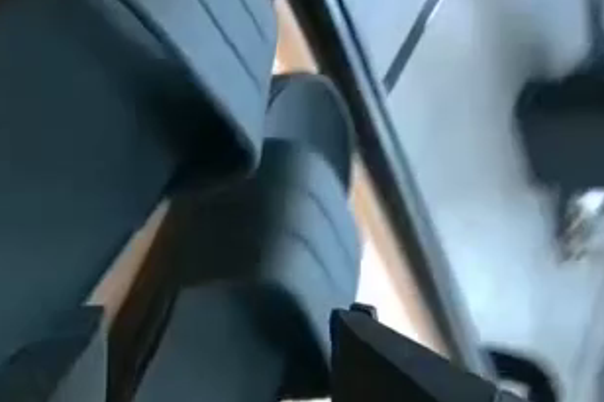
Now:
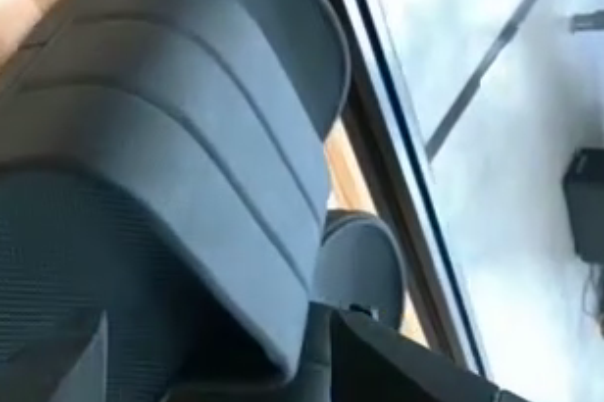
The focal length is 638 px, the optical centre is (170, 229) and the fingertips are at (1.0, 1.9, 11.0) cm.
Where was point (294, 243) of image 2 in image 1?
[245, 47]
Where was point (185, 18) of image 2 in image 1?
out of view
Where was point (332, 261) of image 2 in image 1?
[285, 114]
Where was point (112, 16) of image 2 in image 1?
out of view
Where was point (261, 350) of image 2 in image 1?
[232, 134]
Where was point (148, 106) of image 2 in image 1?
out of view
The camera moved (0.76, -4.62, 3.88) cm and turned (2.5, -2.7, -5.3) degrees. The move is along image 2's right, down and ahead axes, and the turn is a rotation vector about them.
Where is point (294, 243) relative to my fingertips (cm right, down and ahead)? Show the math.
In image 1: (245, 47)
Lens distortion: small
Corrected for the turn = (245, 47) rotated by (-2.5, 2.7, 5.3) degrees = (290, 85)
Parallax in y = 85 - 243 = -158 px
Pixels from centre = 85 - 229 = -144 px
Depth = (focal length * move down - pixels from centre * move ahead) / parallax = (638 * (-4.62) - (-144) * 3.88) / (-158) = (-2947.56 - (-558.72)) / (-158) = -2388.84 / (-158) = 15.1 cm
Right of the camera = (x - centre x) * depth / focal length = (294 - 170) * 15.1 / 638 = 2.9 cm
Down from the camera = (y - centre y) * depth / focal length = (243 - 229) * 15.1 / 638 = 0.3 cm
Offset = (right, down, depth) - fingertips = (2.9, 0.3, 15.1) - (1.0, 1.9, 11.0) = (1.9, -1.6, 4.1) cm
Between the fingers? no
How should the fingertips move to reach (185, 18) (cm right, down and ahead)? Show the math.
In image 1: out of view, so can't triangulate
Depth ~ 14.6 cm
Right of the camera = (x - centre x) * depth / focal length = (185 - 170) * 14.6 / 638 = 0.3 cm
Down from the camera = (y - centre y) * depth / focal length = (18 - 229) * 14.6 / 638 = -4.8 cm
Offset = (right, down, depth) - fingertips = (0.3, -4.8, 14.6) - (1.0, 1.9, 11.0) = (-0.7, -6.7, 3.6) cm
Between the fingers? no
